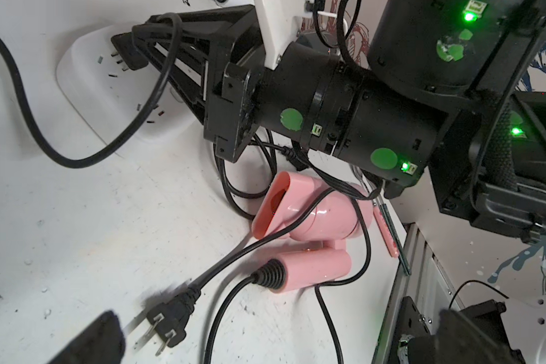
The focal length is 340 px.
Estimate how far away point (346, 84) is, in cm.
19.7
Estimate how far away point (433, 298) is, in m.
0.604
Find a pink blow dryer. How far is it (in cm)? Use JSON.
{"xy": [330, 223], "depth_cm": 35.3}
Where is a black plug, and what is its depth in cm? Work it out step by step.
Location: (170, 315)
Opposite edges: (166, 302), (185, 335)
Apparent size = sqrt((185 - 166)^2 + (335 - 302)^2) = 38 px
Actual size: about 2.4 cm
Depth = focal length * actual size / apparent size = 340 * 2.4 / 38 = 21.5 cm
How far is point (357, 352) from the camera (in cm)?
38.6
